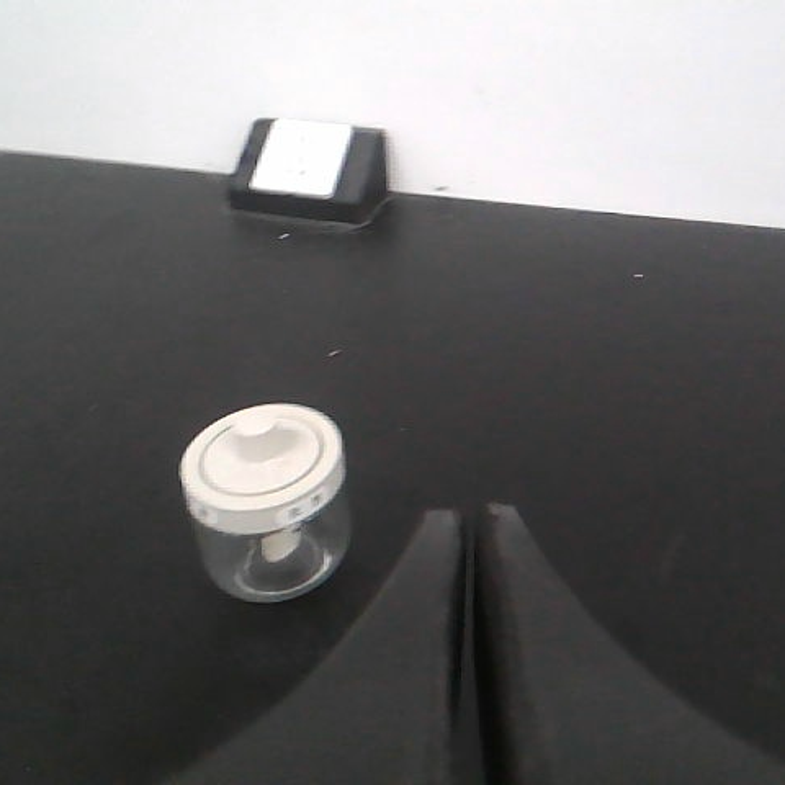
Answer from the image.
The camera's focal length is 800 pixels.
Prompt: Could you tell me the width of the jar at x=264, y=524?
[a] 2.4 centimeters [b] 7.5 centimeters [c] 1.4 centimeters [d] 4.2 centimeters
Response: b

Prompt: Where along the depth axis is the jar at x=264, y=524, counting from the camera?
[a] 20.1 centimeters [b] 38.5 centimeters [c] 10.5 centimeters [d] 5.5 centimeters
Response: b

